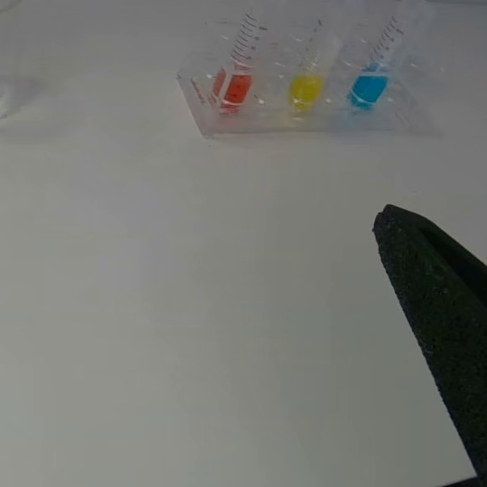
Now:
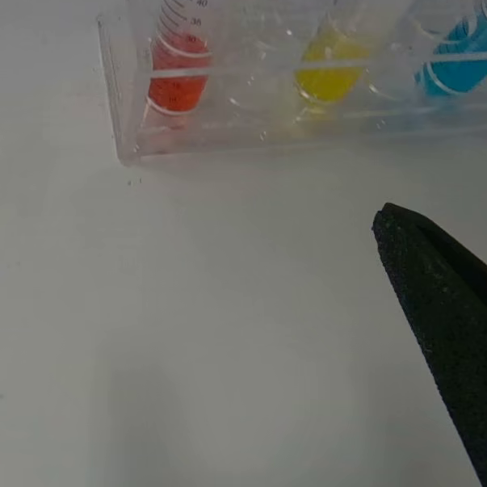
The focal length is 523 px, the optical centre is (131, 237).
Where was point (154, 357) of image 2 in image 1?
[252, 216]
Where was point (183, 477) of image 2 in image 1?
[280, 271]
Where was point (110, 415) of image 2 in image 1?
[234, 241]
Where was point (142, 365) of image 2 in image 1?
[246, 219]
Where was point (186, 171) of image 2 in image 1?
[250, 133]
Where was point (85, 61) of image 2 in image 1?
[184, 81]
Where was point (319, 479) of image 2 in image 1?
[353, 275]
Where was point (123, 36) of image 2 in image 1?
[203, 71]
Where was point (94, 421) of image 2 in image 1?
[226, 244]
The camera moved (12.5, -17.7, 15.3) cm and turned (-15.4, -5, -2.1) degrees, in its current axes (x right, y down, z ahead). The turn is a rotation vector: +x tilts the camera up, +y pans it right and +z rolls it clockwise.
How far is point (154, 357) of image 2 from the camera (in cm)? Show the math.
Match in image 1: (252, 216)
Lens distortion: small
Corrected for the turn = (252, 216) rotated by (15.4, 5, 2.1) degrees = (312, 73)
Parallax in y = 73 - 357 = -284 px
Pixels from centre = 73 - 237 = -164 px
Depth = (focal length * move down - pixels from centre * move ahead) / parallax = (523 * (-17.7) - (-164) * 15.3) / (-284) = (-9257.1 - (-2509.2)) / (-284) = -6747.9 / (-284) = 23.8 cm
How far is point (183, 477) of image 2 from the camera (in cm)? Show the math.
Match in image 1: (280, 271)
Lens distortion: small
Corrected for the turn = (280, 271) rotated by (15.4, 5, 2.1) degrees = (335, 134)
Parallax in y = 134 - 477 = -343 px
Pixels from centre = 134 - 237 = -103 px
Depth = (focal length * move down - pixels from centre * move ahead) / parallax = (523 * (-17.7) - (-103) * 15.3) / (-343) = (-9257.1 - (-1575.9)) / (-343) = -7681.2 / (-343) = 22.4 cm
